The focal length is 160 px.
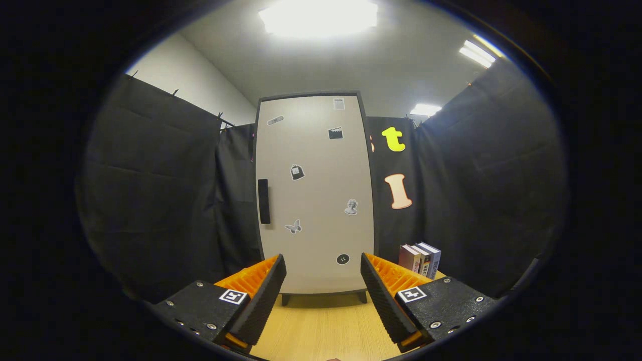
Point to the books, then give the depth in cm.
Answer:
(424, 259), 42.2 cm

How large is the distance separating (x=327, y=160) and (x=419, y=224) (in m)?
1.03

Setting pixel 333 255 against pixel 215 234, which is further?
pixel 215 234

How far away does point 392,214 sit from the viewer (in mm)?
1091

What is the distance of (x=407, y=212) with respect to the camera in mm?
1073

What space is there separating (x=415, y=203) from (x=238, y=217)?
4.125ft

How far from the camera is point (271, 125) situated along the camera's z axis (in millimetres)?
450

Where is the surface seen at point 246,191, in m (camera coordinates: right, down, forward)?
(-0.535, 0.073, 0.993)

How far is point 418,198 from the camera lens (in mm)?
1071

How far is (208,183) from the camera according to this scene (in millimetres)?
909

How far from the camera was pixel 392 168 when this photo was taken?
1130 millimetres

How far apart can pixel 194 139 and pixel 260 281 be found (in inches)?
46.87

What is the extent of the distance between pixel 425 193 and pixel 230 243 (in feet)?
4.74

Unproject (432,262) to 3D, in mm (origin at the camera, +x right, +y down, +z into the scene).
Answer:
(380, 327, 406)

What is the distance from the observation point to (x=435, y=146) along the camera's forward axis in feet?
3.16

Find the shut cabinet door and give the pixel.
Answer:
[315,195]

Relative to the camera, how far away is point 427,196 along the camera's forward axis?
3.321 ft

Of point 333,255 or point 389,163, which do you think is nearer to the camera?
point 333,255

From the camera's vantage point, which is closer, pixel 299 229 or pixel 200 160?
pixel 299 229
